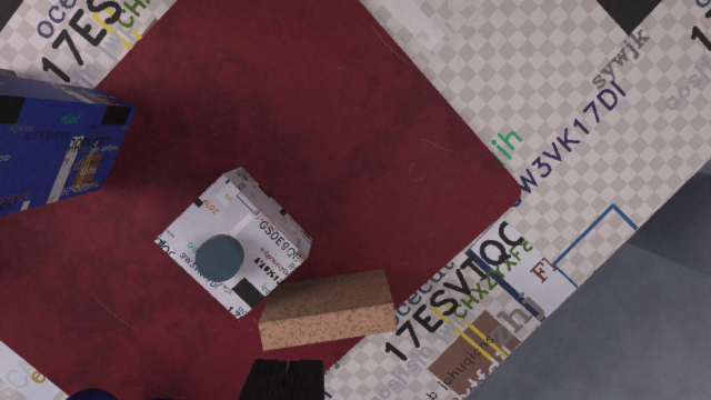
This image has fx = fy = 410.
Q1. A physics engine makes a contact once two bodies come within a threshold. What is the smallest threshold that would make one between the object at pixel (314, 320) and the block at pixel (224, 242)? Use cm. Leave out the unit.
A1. 0.5

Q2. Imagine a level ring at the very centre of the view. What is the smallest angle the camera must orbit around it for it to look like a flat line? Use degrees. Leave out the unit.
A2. 80

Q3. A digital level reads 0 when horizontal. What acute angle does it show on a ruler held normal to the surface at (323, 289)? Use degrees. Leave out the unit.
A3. 0

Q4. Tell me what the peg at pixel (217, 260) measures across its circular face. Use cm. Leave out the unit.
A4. 2.3

